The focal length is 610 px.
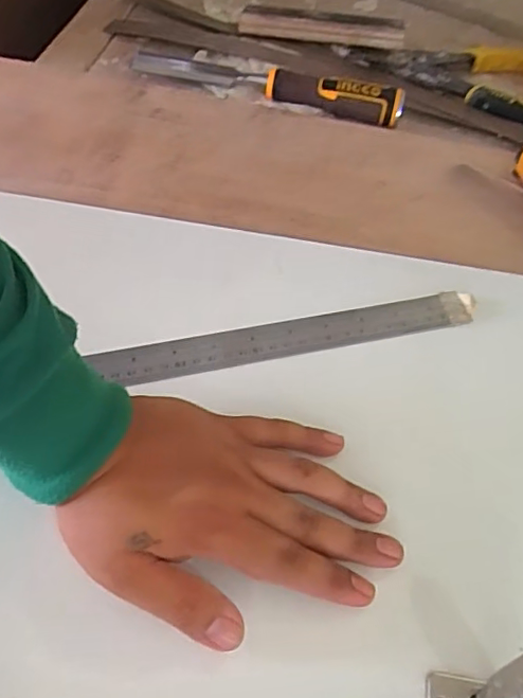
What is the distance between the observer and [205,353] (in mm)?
386

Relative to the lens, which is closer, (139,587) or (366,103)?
(139,587)

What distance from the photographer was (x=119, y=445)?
0.976 ft

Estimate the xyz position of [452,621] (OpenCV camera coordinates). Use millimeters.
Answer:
(96, 137, 302)

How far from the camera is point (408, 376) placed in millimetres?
390

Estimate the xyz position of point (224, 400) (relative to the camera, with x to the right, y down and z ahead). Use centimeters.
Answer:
(-2.2, 3.1, 36.5)

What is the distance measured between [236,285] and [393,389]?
0.129m

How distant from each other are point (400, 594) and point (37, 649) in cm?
17.6

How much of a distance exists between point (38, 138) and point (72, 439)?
352 mm

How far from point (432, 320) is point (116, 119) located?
340 millimetres

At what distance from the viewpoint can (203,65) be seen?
0.627 metres

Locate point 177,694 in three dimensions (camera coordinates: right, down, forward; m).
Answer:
(-0.038, 0.155, 0.271)

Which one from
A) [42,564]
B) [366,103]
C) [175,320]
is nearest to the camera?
[42,564]

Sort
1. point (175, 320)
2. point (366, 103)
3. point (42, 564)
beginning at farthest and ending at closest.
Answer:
point (366, 103)
point (175, 320)
point (42, 564)

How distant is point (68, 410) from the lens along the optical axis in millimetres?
282

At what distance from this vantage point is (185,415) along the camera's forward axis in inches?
12.90

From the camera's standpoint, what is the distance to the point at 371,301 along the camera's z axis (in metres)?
0.422

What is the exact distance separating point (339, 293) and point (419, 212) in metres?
0.155

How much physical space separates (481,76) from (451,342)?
0.420m

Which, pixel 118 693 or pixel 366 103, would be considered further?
pixel 366 103

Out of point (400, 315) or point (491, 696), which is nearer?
point (491, 696)

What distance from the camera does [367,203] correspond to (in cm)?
51.5

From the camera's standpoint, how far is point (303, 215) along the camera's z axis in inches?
19.61
